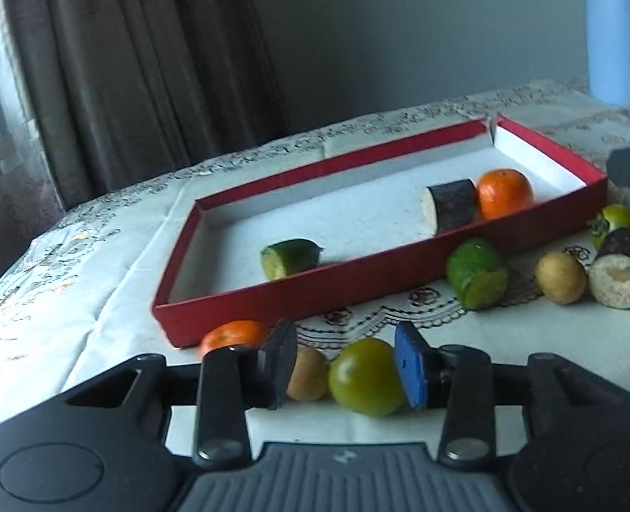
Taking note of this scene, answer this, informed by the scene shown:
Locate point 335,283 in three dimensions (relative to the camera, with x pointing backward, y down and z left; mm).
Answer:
(-241, 16, -12)

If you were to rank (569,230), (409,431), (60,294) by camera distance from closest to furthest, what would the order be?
(409,431)
(569,230)
(60,294)

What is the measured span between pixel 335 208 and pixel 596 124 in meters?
0.337

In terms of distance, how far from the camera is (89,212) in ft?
1.990

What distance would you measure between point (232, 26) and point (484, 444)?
1.350 meters

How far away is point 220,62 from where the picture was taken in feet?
3.690

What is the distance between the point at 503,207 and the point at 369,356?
15.6 centimetres

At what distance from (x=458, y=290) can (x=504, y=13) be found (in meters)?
1.065

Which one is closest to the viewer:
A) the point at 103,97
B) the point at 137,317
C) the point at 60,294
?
the point at 137,317

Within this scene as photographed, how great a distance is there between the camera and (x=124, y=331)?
292 mm

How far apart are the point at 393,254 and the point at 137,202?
454 millimetres

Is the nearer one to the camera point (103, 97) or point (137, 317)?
point (137, 317)

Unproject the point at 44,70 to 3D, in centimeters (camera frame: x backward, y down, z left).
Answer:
(-61.7, -33.4, 52.0)

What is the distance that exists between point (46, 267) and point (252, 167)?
0.313 metres

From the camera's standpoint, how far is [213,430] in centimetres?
7.0

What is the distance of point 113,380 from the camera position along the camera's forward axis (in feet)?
0.293

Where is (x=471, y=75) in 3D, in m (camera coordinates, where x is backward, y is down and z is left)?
(-1.054, -0.509, -0.441)

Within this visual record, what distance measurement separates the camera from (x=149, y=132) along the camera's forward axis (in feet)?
2.827

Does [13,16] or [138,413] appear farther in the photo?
[13,16]

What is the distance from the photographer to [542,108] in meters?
0.496

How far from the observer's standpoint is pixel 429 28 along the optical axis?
1026 mm

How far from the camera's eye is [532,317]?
20.0 centimetres

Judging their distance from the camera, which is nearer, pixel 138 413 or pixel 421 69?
pixel 138 413
